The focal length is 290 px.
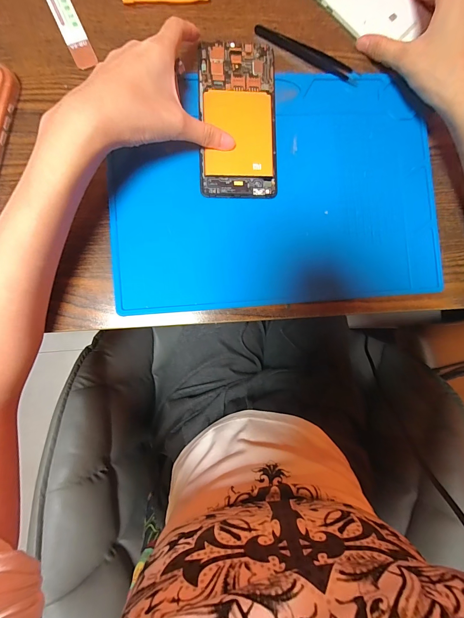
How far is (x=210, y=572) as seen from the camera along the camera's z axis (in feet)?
0.708

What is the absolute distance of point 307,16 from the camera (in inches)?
11.72

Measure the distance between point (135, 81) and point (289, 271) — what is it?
0.194 metres

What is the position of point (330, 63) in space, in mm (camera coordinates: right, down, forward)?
(100, -249, 293)

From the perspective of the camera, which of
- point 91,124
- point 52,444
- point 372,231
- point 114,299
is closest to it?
point 91,124

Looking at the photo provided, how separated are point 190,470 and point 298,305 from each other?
28.5 centimetres

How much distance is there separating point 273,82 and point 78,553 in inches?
23.67

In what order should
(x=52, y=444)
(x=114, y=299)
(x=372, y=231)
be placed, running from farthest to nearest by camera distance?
(x=52, y=444), (x=372, y=231), (x=114, y=299)

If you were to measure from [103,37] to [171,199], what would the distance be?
0.554ft

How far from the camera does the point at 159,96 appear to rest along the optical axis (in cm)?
22.0

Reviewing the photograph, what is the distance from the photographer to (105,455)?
445 millimetres

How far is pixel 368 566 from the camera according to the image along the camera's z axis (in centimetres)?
18.4

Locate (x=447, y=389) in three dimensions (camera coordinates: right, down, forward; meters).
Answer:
(0.397, 0.149, 0.532)

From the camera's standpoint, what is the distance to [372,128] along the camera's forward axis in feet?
0.964

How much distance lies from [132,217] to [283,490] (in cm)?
33.4

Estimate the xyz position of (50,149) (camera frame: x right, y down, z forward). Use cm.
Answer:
(-11.9, -10.5, 19.0)

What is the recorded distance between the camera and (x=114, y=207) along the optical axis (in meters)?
0.268

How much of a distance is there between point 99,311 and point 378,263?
275 millimetres

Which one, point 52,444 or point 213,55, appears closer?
point 213,55

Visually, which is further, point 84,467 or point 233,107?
point 84,467

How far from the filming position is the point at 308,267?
28.2cm

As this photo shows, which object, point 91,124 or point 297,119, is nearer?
point 91,124

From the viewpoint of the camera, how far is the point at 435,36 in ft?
0.827
